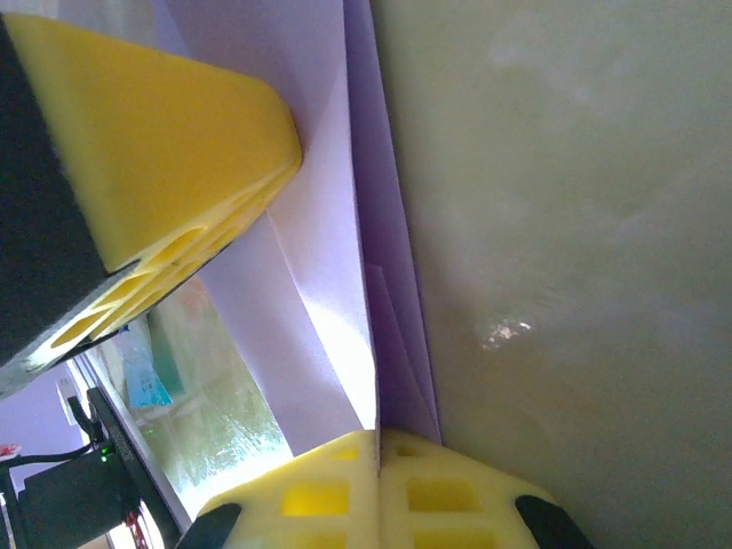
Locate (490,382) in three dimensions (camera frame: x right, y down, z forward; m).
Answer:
(0.019, 0.017, 0.071)

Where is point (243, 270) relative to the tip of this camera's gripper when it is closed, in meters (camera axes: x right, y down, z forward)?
(-0.038, -0.038, 0.035)

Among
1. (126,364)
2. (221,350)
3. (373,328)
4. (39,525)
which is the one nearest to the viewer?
(373,328)

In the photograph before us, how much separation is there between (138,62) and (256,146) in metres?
0.021

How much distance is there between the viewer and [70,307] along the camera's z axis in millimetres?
62

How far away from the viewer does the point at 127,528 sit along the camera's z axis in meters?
0.351

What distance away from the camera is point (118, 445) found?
0.349m

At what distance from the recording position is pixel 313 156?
3.47 inches

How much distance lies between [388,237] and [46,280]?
52mm

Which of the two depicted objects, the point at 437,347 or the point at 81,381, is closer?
the point at 437,347

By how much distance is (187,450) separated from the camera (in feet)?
0.727

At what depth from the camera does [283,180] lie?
0.089m

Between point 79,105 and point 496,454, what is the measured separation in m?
0.081

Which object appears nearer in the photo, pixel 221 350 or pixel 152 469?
pixel 221 350

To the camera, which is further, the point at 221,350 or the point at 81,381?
the point at 81,381

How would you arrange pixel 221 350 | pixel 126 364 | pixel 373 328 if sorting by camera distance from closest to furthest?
pixel 373 328 < pixel 221 350 < pixel 126 364

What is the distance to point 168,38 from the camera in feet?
0.432

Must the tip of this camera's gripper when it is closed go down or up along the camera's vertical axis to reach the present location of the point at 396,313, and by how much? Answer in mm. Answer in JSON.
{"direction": "up", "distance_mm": 29}

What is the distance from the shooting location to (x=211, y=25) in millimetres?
109

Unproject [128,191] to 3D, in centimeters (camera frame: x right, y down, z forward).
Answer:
(-3.4, -1.2, 6.2)

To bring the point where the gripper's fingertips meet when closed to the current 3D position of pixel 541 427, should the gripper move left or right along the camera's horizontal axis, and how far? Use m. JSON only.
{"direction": "right", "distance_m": 0.024}

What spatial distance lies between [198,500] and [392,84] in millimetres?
233

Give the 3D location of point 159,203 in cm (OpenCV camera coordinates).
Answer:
(-3.0, -1.1, 6.4)

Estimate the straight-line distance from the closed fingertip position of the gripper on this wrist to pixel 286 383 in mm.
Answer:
39

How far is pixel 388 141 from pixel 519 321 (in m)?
0.036

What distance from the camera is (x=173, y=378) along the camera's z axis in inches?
8.31

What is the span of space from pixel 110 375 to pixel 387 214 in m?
0.355
